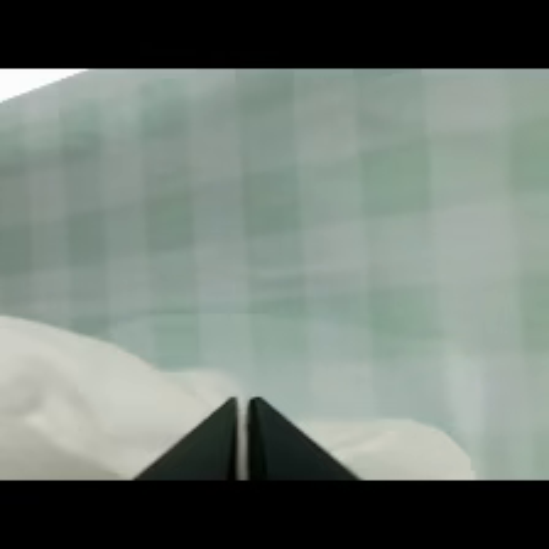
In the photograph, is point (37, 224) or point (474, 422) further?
point (37, 224)

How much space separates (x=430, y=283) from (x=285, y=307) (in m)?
0.090

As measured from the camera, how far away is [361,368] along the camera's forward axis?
33.7 cm

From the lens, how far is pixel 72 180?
451 mm

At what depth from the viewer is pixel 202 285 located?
0.392 meters

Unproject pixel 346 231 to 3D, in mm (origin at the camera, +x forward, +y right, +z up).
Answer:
(345, 67, 46)

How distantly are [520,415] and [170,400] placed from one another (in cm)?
22.3

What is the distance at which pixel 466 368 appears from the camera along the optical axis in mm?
309

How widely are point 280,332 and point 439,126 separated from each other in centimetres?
15.4

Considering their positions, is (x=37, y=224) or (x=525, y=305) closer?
(x=525, y=305)

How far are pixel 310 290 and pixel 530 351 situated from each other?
0.418 feet

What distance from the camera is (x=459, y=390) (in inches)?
12.23

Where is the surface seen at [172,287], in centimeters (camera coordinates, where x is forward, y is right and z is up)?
(40.4, -4.7, 1.3)

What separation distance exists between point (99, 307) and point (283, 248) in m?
0.159

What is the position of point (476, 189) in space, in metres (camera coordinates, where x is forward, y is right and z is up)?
(0.310, 0.131, 0.064)

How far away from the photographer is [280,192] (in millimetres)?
367

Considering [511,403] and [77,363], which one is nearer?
[511,403]

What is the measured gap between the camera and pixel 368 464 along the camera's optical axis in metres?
0.332

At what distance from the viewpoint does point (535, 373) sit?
0.964 ft

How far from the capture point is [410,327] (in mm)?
324

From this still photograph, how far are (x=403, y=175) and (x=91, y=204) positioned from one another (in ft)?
0.785
